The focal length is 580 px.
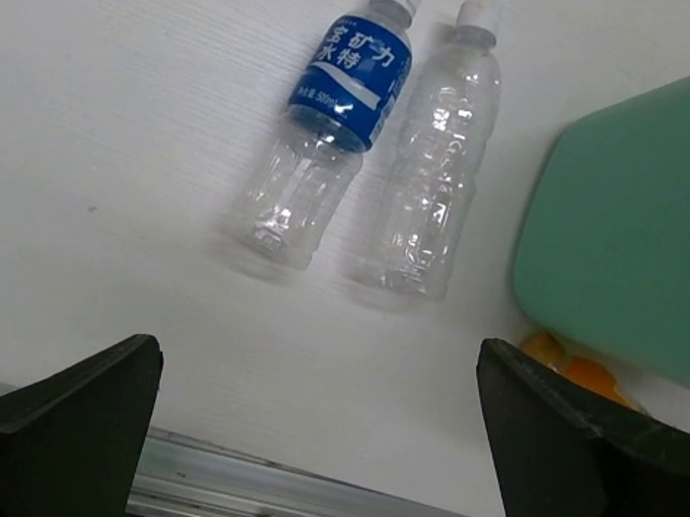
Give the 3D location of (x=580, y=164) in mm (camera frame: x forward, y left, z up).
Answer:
(401, -163, 64)

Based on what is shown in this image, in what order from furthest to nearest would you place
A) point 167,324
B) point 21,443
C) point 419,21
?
point 419,21, point 167,324, point 21,443

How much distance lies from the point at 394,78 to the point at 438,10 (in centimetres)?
9.6

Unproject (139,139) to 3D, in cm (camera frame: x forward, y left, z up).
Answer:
(39.5, 14.1, 8.1)

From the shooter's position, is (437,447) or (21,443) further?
(437,447)

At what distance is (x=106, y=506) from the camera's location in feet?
0.376

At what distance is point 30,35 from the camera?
0.376 m

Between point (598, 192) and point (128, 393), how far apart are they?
12.96 inches

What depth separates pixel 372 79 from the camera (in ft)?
1.206

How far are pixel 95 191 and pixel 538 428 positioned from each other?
0.361 meters

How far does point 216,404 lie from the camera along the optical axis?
16.51 inches

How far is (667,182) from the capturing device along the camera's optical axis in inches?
12.13

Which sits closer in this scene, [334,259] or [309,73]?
[309,73]

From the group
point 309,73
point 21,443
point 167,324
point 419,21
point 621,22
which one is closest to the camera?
point 21,443

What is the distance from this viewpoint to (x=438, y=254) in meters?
0.388

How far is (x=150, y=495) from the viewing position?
0.415 m

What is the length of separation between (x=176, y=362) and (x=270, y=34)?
243 millimetres

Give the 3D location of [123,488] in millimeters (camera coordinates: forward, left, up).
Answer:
(124, 49, -51)

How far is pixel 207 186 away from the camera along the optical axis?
0.407 meters

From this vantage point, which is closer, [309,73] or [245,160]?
[309,73]

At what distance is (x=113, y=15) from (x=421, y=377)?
1.121ft

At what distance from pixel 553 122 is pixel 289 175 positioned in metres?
0.217

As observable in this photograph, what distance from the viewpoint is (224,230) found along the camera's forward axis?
1.351 ft
